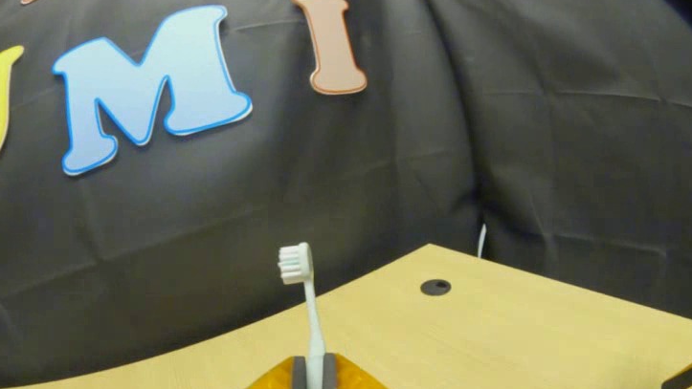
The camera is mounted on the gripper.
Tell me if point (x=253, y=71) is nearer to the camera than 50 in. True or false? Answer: True
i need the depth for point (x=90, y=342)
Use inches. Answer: 15.1 in
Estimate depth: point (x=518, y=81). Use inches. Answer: 23.9 in
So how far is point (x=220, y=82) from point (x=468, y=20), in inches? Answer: 24.9 in
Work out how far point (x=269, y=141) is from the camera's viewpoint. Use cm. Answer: 58.7 cm
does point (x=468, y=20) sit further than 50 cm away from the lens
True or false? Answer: True
